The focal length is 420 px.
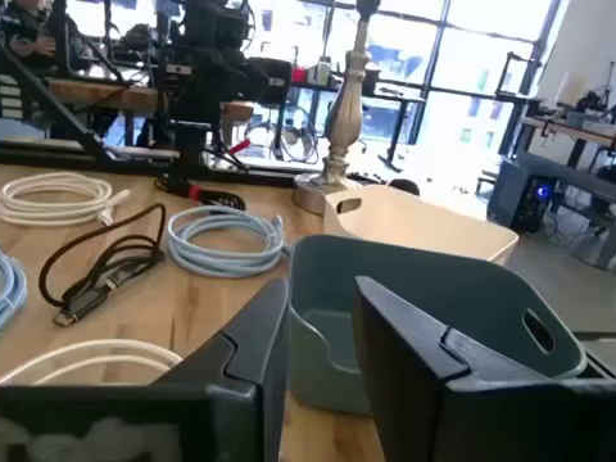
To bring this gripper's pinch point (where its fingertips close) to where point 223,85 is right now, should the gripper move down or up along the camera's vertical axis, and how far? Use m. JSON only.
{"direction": "up", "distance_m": 0.204}

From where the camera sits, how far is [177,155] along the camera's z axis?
0.71 m

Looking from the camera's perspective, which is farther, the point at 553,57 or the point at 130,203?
the point at 553,57

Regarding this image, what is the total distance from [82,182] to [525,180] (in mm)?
3656

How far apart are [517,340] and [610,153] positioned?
370.6 cm

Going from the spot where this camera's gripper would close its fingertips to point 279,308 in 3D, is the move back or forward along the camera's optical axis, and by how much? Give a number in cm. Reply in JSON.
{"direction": "back", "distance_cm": 2.3}

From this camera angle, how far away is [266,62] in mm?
565

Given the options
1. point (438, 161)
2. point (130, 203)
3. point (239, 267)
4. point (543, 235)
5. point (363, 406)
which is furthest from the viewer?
point (438, 161)

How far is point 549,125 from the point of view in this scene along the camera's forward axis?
139.65 inches

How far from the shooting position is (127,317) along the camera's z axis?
0.36 metres

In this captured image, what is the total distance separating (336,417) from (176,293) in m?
0.20

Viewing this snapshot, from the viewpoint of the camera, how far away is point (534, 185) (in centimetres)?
354.1

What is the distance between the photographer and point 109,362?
30.7 centimetres

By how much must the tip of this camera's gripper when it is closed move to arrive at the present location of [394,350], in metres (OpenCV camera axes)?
(0.011, 0.005, -0.028)

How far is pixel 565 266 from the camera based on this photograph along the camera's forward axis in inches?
120.87

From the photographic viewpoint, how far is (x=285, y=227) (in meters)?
0.60

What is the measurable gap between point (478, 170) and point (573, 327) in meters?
2.64

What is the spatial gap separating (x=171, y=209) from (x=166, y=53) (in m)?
0.21

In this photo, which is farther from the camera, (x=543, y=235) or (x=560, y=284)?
(x=543, y=235)

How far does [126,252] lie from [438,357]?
45.7 centimetres

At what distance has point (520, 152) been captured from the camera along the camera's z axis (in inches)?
151.32

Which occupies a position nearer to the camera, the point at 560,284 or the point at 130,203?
the point at 130,203

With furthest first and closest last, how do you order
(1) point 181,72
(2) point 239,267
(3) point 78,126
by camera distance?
(3) point 78,126 → (1) point 181,72 → (2) point 239,267

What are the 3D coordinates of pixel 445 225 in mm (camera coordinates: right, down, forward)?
(179, -8, 550)

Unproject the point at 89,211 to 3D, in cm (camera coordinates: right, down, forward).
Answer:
(-27.6, -2.5, 51.3)

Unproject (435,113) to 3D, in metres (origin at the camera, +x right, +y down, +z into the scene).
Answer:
(1.425, -1.316, 4.722)

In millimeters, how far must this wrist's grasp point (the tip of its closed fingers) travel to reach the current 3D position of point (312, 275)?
284
